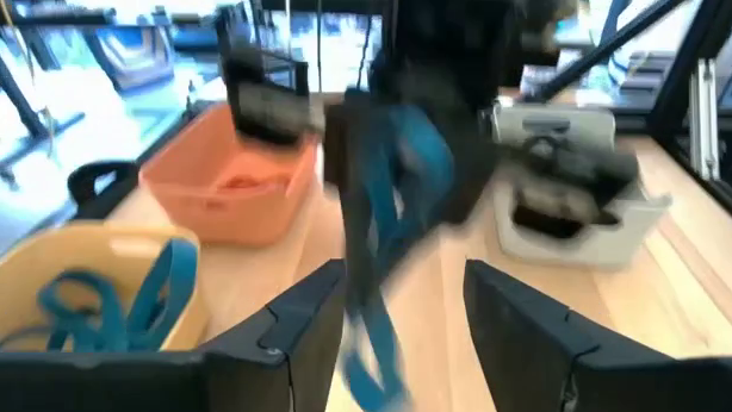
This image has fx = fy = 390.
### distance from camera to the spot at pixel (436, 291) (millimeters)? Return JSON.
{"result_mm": 352}

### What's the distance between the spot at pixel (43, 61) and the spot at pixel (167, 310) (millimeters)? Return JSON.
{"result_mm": 4264}

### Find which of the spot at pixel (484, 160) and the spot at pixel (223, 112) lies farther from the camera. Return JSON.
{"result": "spot at pixel (223, 112)"}

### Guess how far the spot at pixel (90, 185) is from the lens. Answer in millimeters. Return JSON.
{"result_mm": 480}

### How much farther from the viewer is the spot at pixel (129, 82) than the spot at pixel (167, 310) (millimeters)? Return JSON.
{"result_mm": 2858}

